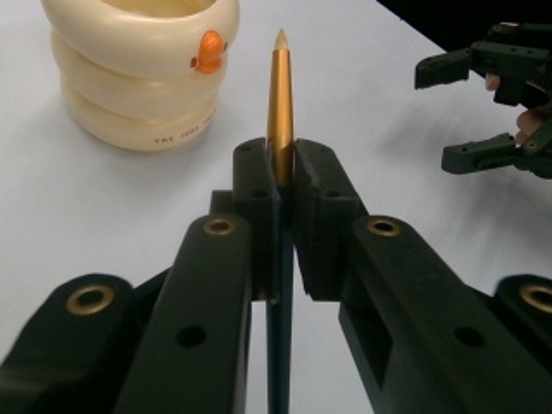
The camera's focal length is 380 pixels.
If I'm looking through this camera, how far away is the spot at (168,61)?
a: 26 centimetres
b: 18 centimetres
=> b
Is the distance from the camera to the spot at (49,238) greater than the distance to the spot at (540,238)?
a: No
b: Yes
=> a
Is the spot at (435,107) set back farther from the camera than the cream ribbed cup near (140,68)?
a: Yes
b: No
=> a
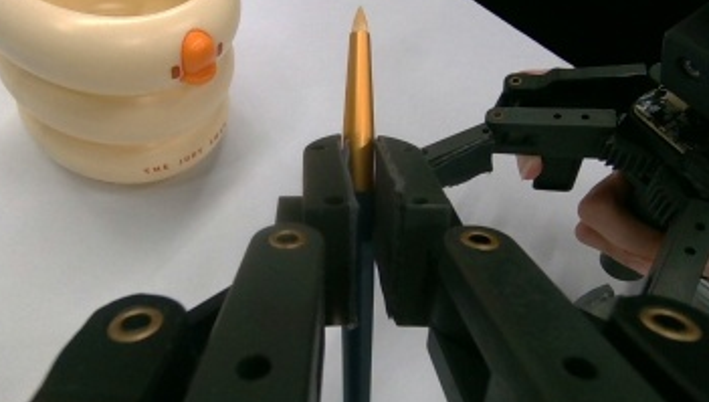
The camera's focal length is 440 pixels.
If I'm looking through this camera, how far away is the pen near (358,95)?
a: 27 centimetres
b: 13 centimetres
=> b
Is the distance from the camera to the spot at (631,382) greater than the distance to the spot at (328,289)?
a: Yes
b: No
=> b
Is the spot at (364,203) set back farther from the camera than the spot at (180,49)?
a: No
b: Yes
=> a
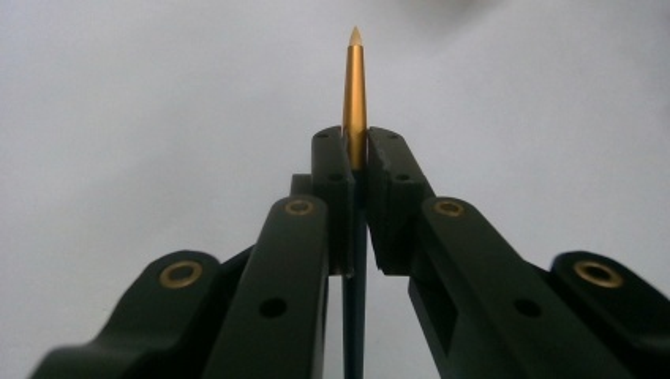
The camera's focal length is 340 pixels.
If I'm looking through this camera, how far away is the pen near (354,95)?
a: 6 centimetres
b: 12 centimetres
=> b
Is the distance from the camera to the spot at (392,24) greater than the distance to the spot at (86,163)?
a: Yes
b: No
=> a
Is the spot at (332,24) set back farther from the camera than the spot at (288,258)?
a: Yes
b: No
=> a
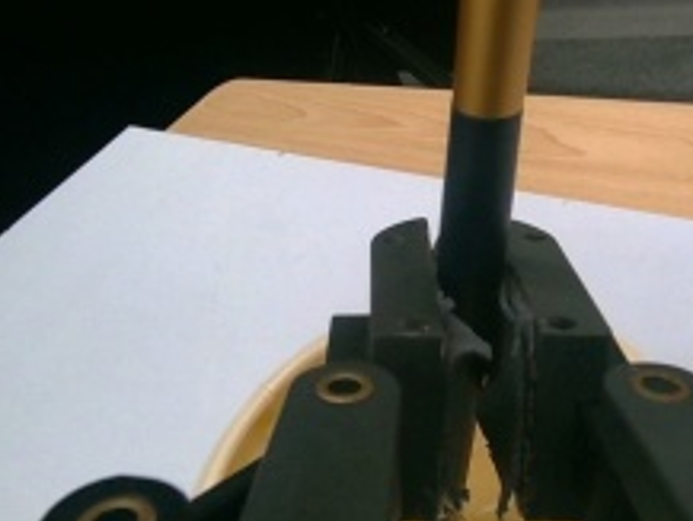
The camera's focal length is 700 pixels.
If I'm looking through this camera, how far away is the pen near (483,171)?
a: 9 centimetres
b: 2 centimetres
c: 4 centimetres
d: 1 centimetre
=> a
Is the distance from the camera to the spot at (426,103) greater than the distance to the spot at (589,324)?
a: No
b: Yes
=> b
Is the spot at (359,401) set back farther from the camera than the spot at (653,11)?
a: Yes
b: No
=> b
